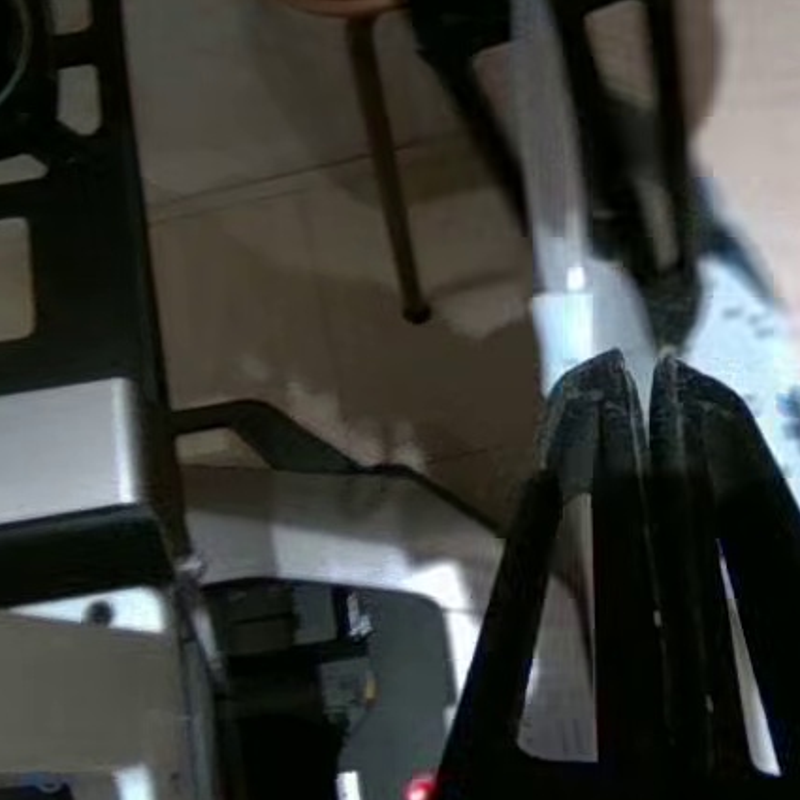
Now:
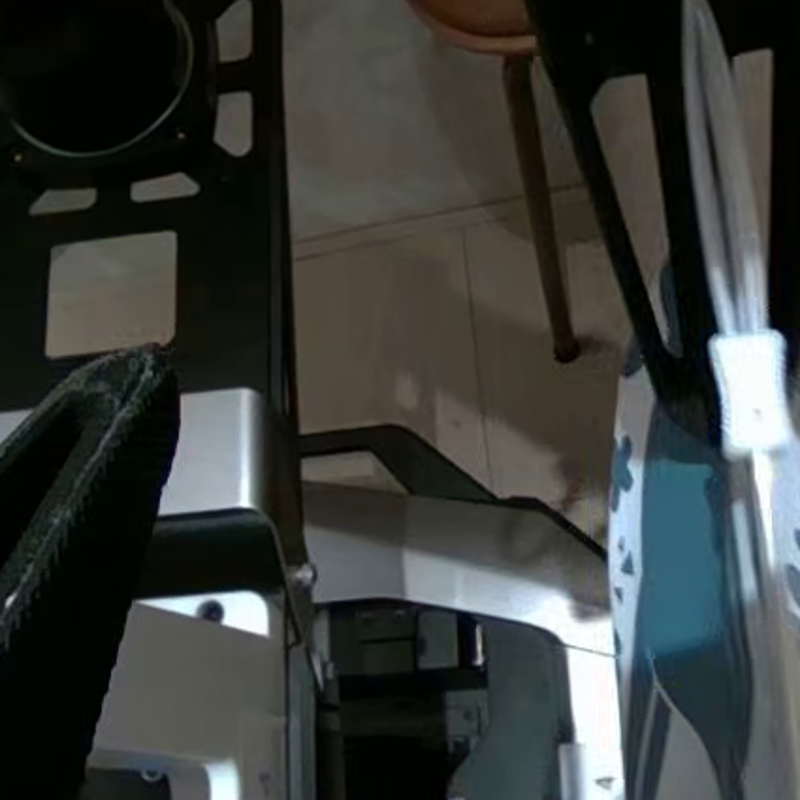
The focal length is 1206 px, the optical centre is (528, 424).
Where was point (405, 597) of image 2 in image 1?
[278, 574]
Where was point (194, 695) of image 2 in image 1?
[91, 702]
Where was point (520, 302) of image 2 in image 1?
[367, 262]
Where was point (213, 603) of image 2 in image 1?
[101, 604]
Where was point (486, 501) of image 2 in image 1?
[352, 471]
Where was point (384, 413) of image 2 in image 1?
[236, 386]
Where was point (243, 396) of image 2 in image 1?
[116, 386]
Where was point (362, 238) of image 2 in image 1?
[192, 206]
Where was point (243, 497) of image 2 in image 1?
[125, 492]
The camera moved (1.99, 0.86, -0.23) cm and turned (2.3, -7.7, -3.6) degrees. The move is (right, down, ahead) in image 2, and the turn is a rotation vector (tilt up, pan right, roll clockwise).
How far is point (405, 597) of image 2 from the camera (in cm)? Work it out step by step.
In image 1: (278, 574)
Lens distortion: small
With the camera's turn undone = (278, 574) rotated by (-2.3, 7.7, 3.6) degrees = (432, 609)
Parallax in x = 432 - 405 = 27 px
Pixels from centre = 432 - 528 = -96 px
Depth = (focal length * move right - pixels from centre * move ahead) / parallax = (1206 * 1.99 - (-96) * (-0.23)) / 27 = (2399.94 - 22.08) / 27 = 2377.86 / 27 = 88.1 cm
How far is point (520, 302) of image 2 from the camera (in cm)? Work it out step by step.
In image 1: (367, 262)
Lens distortion: small
With the camera's turn undone = (367, 262) rotated by (-2.3, 7.7, 3.6) degrees = (539, 308)
Parallax in x = 539 - 520 = 19 px
Pixels from centre = 539 - 528 = 11 px
Depth = (focal length * move right - pixels from centre * move ahead) / parallax = (1206 * 1.99 - 11 * (-0.23)) / 19 = (2399.94 - (-2.53)) / 19 = 2402.47 / 19 = 126.4 cm
